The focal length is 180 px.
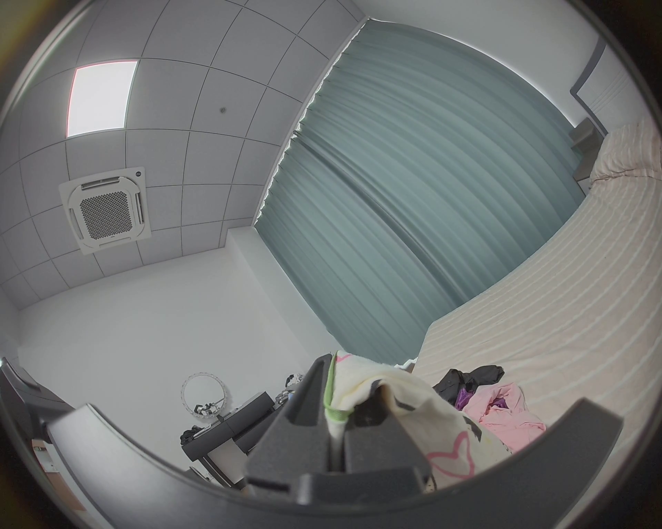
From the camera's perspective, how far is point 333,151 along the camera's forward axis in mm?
1644

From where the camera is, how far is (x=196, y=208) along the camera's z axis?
6.074 feet

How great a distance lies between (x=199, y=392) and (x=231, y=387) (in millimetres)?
367

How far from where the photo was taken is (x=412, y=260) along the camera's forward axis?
1.474m

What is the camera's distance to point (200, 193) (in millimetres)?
1733

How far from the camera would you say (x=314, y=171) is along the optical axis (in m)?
1.849

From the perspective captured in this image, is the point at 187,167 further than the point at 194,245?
No

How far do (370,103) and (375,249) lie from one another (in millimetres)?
1405

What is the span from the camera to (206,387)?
4.728ft

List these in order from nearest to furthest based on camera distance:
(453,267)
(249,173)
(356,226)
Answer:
1. (453,267)
2. (356,226)
3. (249,173)

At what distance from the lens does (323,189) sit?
1.847 meters

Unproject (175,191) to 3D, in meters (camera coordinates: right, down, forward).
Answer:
(-1.688, -0.801, 1.474)

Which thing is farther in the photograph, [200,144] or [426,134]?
[200,144]

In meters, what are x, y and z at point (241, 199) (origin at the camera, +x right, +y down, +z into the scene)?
(-1.245, -0.920, 2.264)

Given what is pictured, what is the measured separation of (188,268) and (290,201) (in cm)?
178.8

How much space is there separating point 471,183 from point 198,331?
10.148ft

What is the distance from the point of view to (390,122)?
4.099 feet

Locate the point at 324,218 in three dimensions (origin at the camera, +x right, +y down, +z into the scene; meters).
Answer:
(-0.067, -0.511, 1.936)

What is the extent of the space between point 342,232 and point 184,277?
7.371 ft

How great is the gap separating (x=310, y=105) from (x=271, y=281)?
2275 mm

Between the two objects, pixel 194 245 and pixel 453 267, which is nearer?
pixel 453 267

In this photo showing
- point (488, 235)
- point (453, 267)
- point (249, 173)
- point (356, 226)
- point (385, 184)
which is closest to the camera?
point (488, 235)

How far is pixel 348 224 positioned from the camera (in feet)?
5.821
